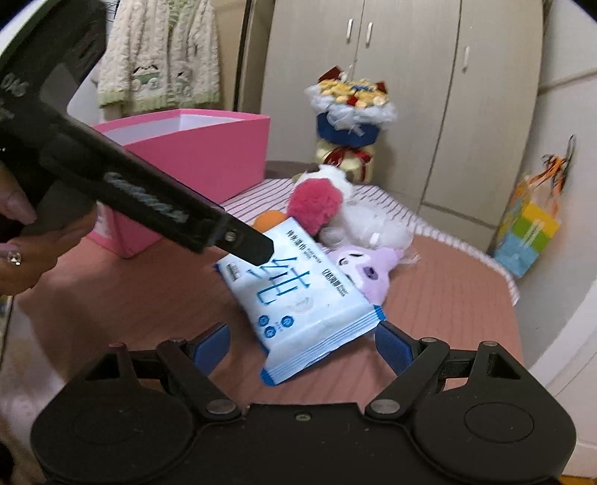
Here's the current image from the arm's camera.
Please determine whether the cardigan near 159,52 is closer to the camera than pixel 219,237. Nope
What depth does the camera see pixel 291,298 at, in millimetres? 179 millimetres
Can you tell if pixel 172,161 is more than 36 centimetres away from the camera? Nope
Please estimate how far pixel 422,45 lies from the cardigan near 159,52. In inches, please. 38.3 inches
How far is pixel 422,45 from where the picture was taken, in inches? 26.5 inches
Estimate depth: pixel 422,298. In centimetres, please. 25.5 centimetres
